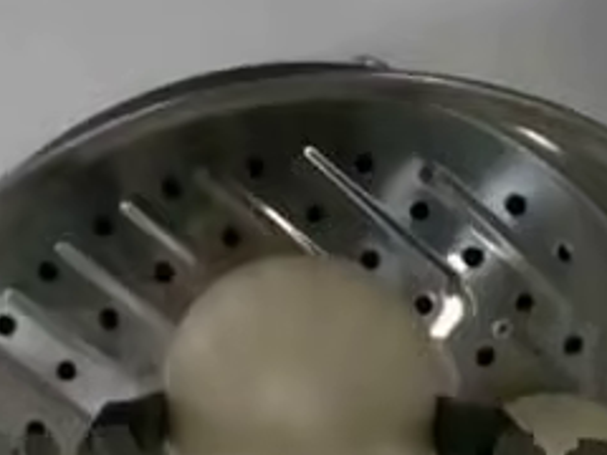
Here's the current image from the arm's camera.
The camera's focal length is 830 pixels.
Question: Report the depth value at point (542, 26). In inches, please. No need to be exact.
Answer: Point (542, 26) appears at a camera distance of 17 in.

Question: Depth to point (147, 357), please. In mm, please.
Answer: The camera sees point (147, 357) at a depth of 269 mm.

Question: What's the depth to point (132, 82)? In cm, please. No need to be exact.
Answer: The depth of point (132, 82) is 39 cm.

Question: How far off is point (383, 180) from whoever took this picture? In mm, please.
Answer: From the lens, point (383, 180) is about 272 mm away.

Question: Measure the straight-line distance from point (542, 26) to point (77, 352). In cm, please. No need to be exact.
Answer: The distance separating point (542, 26) and point (77, 352) is roughly 28 cm.

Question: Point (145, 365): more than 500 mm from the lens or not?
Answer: No

